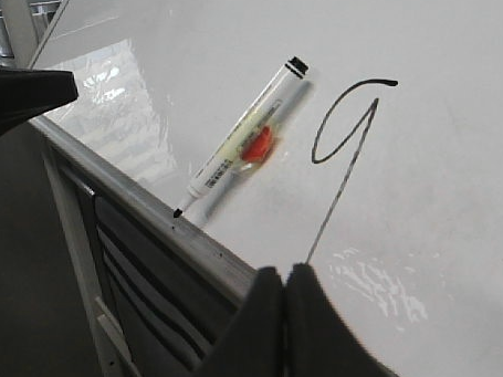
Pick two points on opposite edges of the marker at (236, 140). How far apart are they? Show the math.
True span ≈ 15.1 cm
Endpoints: (173, 215), (303, 63)
Span in pixels = sqrt((303 - 173)^2 + (215 - 63)^2) = 200 px
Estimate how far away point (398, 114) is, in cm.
30.8
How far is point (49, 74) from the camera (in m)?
0.391
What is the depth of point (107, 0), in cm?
68.9
